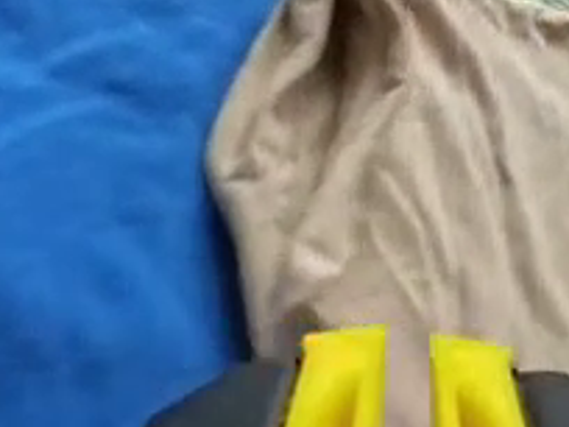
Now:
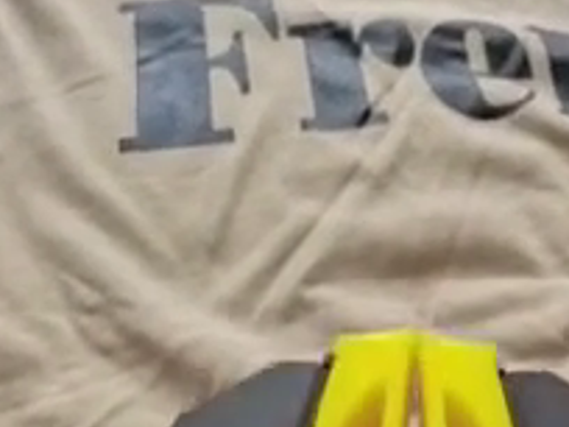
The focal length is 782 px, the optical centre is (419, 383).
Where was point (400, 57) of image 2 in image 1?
out of view
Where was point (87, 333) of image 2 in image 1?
out of view
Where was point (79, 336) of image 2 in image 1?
out of view
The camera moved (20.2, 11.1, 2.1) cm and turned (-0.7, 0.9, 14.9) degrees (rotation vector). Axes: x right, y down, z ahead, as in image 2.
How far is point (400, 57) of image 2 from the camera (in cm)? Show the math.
Same point in image 1: out of view, so can't triangulate
Depth by eye ~ 34.5 cm
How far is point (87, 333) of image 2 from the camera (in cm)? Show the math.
Same point in image 1: out of view, so can't triangulate
Depth by eye ~ 26.0 cm
